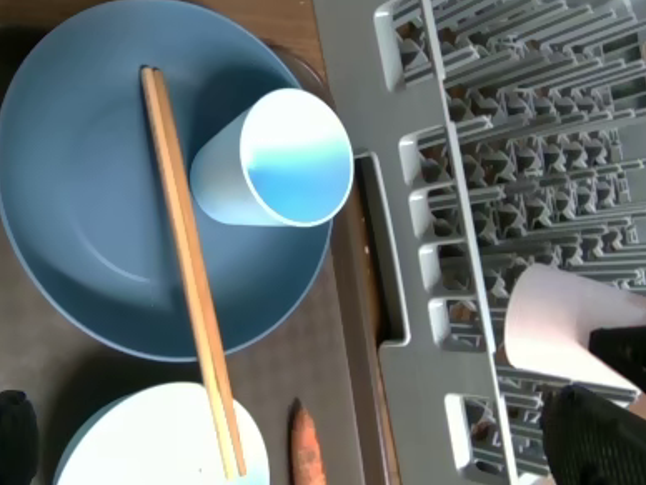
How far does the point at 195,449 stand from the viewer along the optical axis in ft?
1.047

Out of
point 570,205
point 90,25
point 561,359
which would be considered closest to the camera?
point 90,25

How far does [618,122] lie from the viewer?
68.2cm

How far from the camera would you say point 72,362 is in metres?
0.292

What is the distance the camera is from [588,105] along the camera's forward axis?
672 mm

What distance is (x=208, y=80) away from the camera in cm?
34.0

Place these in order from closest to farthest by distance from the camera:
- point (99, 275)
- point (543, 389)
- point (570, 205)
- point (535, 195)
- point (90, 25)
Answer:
point (90, 25) < point (99, 275) < point (543, 389) < point (535, 195) < point (570, 205)

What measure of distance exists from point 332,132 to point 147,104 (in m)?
0.111

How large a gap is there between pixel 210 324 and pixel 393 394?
0.208 meters

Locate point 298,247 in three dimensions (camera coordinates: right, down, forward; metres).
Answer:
(-0.017, 0.003, 0.360)

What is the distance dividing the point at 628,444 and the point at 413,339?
1.125ft

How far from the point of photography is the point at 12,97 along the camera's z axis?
0.809 ft

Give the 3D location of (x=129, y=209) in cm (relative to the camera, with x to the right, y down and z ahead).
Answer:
(-11.7, -2.0, 31.8)

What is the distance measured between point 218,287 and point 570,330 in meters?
0.224

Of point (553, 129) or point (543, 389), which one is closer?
point (543, 389)

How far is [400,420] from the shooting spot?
0.439 metres

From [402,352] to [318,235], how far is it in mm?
131

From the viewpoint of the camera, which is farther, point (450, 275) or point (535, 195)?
point (535, 195)

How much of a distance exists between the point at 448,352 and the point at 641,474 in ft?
1.083

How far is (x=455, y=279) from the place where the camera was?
0.394 metres

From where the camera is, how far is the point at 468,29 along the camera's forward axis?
52.6 centimetres

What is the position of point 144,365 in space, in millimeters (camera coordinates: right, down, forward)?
(-107, 73, 318)

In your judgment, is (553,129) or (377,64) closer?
(377,64)
